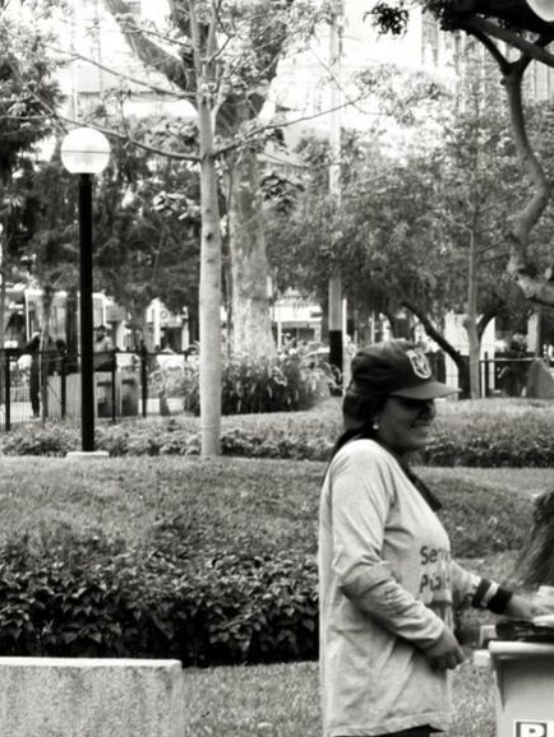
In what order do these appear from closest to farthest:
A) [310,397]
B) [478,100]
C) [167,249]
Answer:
[310,397]
[478,100]
[167,249]

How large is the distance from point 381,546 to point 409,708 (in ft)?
1.44

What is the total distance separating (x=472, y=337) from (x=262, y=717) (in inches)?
1337

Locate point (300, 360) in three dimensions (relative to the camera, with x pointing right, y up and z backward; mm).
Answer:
(351, 122, -33041)

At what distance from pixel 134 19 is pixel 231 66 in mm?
2256

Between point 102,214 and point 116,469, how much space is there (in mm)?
28479

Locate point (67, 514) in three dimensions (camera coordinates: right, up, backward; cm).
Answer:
(-141, -98, -1493)

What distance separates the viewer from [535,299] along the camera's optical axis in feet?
45.3

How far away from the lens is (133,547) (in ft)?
46.4

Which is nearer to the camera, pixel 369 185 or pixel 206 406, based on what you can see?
pixel 206 406

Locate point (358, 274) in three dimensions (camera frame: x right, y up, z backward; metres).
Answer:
(1.81, 2.09, -49.78)

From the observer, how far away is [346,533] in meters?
5.93

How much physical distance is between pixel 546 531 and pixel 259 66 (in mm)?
11561

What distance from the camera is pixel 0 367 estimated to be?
24501mm

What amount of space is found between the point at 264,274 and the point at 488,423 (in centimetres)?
528

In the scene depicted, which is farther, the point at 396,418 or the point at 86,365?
the point at 86,365

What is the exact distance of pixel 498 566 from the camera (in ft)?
56.6

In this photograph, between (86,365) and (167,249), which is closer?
(86,365)

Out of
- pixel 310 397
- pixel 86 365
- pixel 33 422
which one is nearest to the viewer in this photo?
pixel 86 365

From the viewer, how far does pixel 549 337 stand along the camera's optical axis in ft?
197

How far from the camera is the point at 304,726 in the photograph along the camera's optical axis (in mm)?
10550

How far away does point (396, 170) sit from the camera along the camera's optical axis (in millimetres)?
44959

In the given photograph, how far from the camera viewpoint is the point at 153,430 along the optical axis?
27.0 metres
